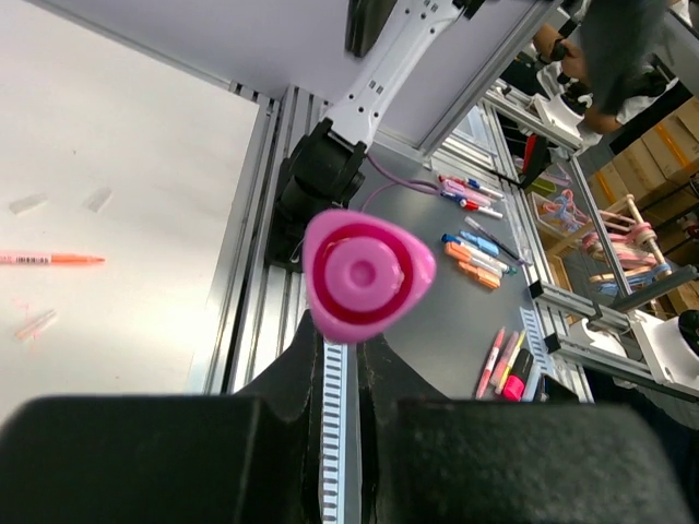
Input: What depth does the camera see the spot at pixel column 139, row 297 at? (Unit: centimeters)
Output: around 43.3cm
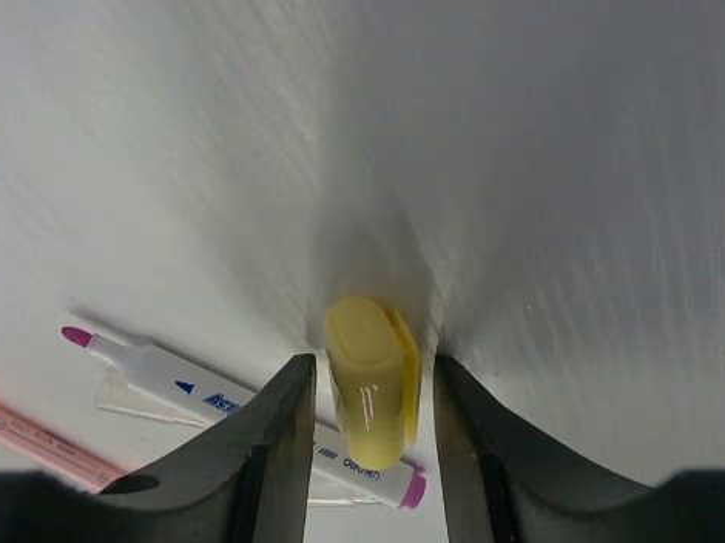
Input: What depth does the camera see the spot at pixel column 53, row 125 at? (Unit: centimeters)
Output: around 11.7cm
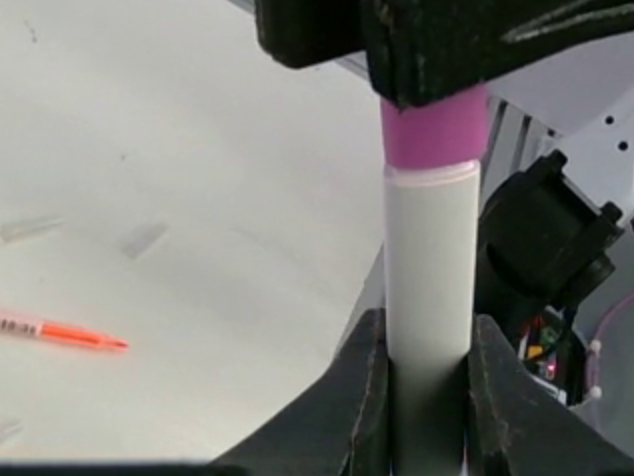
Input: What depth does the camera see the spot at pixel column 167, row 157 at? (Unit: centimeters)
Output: around 57.2cm
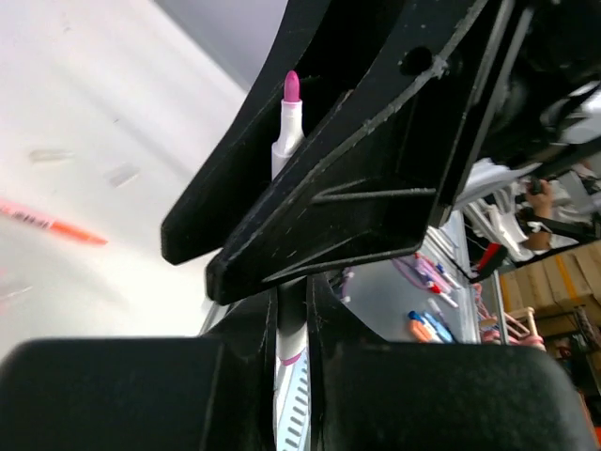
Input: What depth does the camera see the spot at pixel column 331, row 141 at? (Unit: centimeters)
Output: around 9.5cm
